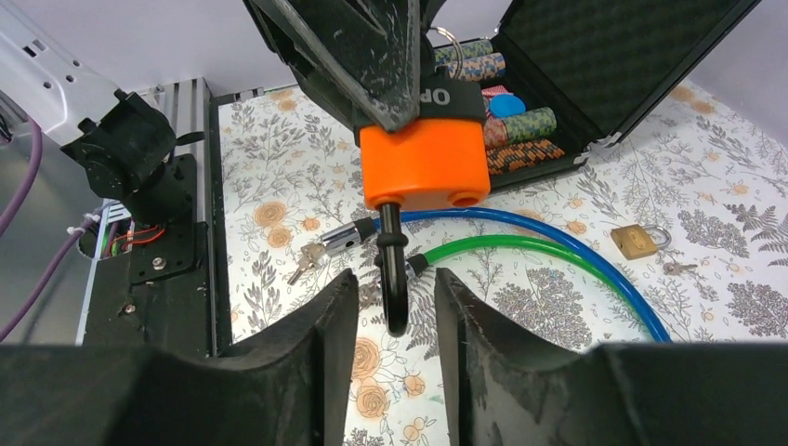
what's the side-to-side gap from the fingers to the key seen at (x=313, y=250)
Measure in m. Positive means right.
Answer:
-0.092
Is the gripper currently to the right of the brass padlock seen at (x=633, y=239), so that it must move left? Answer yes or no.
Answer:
no
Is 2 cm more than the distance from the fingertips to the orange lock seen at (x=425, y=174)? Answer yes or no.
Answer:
no
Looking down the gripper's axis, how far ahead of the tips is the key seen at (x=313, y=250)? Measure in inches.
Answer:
7.2
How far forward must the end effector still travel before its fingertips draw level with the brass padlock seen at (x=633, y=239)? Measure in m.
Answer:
0.181
